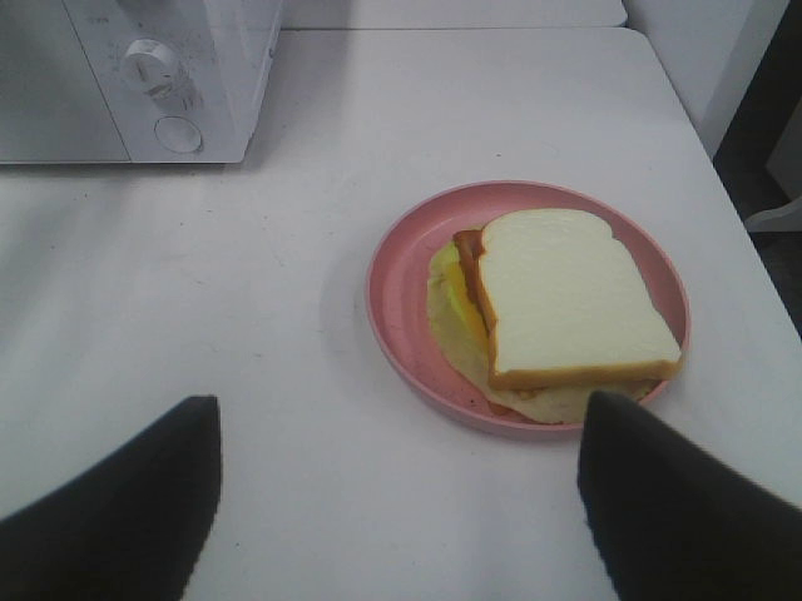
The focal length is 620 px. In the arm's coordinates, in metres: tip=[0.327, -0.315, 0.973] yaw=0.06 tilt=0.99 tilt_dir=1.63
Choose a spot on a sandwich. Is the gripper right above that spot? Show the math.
Sandwich: at (564, 294)
Where the gripper would land: below the image
Gap right in the image ≈ 0.105 m
Gap up in the image ≈ 0.169 m
Image right, in the arm's axes = (cos(yaw), sin(yaw)) = (cos(0.06), sin(0.06)) = (0.998, 0.060)
Image up, in the arm's axes = (-sin(yaw), cos(yaw)) = (-0.060, 0.998)
Move = gap right * image right + gap up * image up = 0.105 * (0.998, 0.060) + 0.169 * (-0.060, 0.998) = (0.095, 0.175) m
Target = tip + move = (0.327, -0.315) + (0.095, 0.175) = (0.422, -0.140) m
Distance to move = sqrt(0.095^2 + 0.175^2) = 0.199 m
Lined up (within 0.02 m)? 0.199 >= 0.02, so no
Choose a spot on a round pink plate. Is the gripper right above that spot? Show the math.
Round pink plate: at (397, 287)
Where the gripper would land: below the image
Gap right in the image ≈ 0.005 m
Gap up in the image ≈ 0.208 m
Image right, in the arm's axes = (cos(yaw), sin(yaw)) = (cos(0.06), sin(0.06)) = (0.998, 0.060)
Image up, in the arm's axes = (-sin(yaw), cos(yaw)) = (-0.060, 0.998)
Move = gap right * image right + gap up * image up = 0.005 * (0.998, 0.060) + 0.208 * (-0.060, 0.998) = (-0.007, 0.208) m
Target = tip + move = (0.327, -0.315) + (-0.007, 0.208) = (0.320, -0.107) m
Distance to move = sqrt((-0.007)^2 + 0.208^2) = 0.208 m
Lined up (within 0.02 m)? 0.208 >= 0.02, so no
